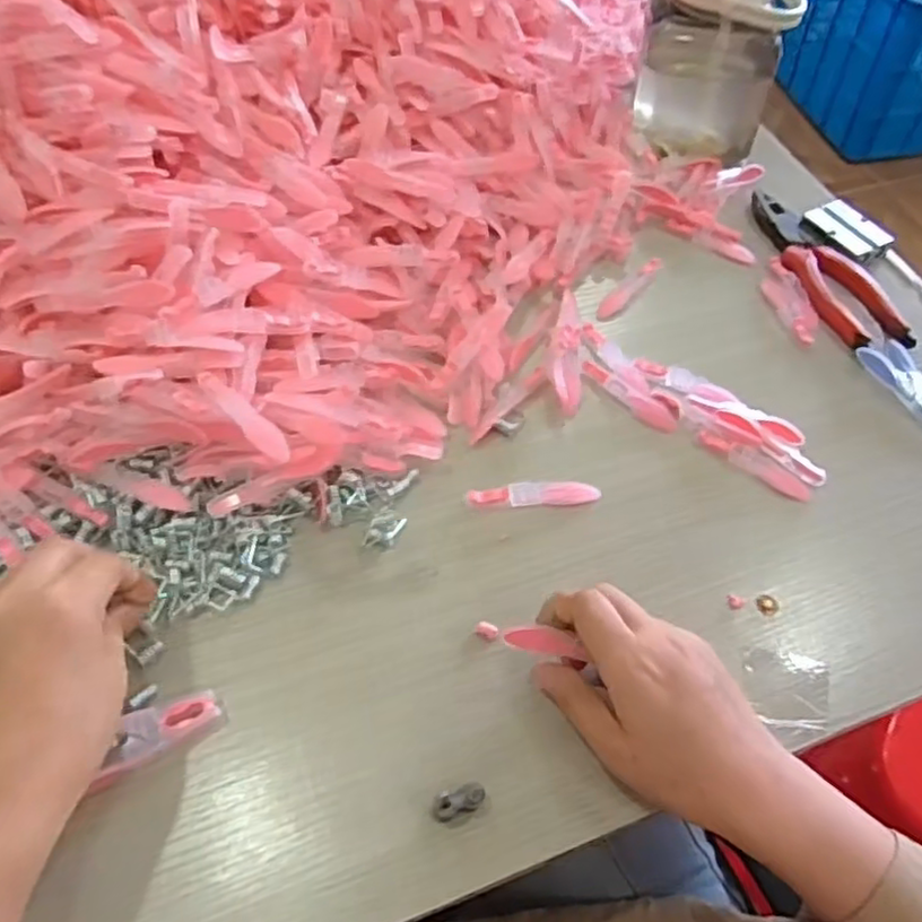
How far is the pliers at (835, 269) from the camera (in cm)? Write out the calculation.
Edge pixels: (753, 193), (869, 342)
Physical size across the view ≈ 15.0 cm
Size in pixels = √((869 − 753)² + (342 − 193)²) = 189 px
Focal length ≈ 750 px
Depth = focal length × physical size ÷ size in pixels = 750 × 15.0 ÷ 189 = 59.5 cm
